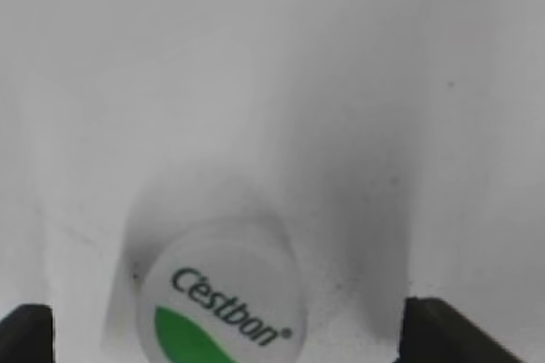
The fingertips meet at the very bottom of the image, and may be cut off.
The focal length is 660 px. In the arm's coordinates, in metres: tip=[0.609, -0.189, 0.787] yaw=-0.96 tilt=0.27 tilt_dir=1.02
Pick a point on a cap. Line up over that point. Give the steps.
Cap: at (221, 308)
Going straight down, the gripper lands at: (228, 351)
Gap right in the image ≈ -0.001 m
Gap up in the image ≈ 0.011 m
Image right, in the arm's axes = (cos(yaw), sin(yaw)) = (cos(-0.96), sin(-0.96)) = (0.574, -0.819)
Image up, in the arm's axes = (-sin(yaw), cos(yaw)) = (0.819, 0.574)
Move = gap right × image right + gap up × image up = -0.001 × (0.574, -0.819) + 0.011 × (0.819, 0.574) = (0.008, 0.007) m
Target = tip + move = (0.609, -0.189) + (0.008, 0.007) = (0.617, -0.182) m
Distance to move = √(0.008² + 0.007²) = 0.011 m
Already lined up (within 0.02 m)? 0.011 < 0.02, so yes
